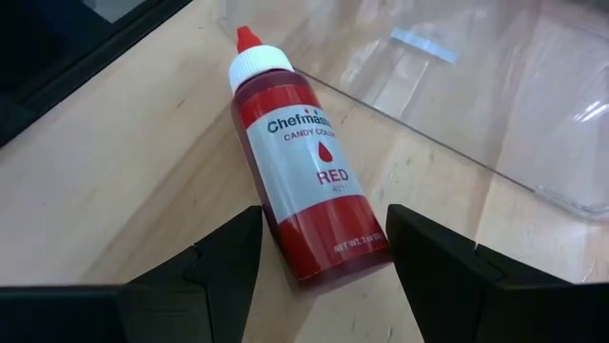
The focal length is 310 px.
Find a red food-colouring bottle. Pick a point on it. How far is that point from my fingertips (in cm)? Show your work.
Where the fingertips would meet: at (333, 223), depth ≈ 10.9 cm
Red food-colouring bottle: at (304, 181), depth ≈ 9.9 cm
Ahead = object depth - fingertip depth = 9.9 - 10.9 = -1.0 cm
Right of the fingertips ≈ -1.0 cm
Down from the fingertips ≈ -1.5 cm
Distance = sqrt(ahead^2 + right^2 + down^2) = sqrt((-1.0)^2 + (-1.0)^2 + (-1.5)^2) = 2.1 cm
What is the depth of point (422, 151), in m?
0.145
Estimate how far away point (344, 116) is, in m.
0.150
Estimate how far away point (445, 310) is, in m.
0.074
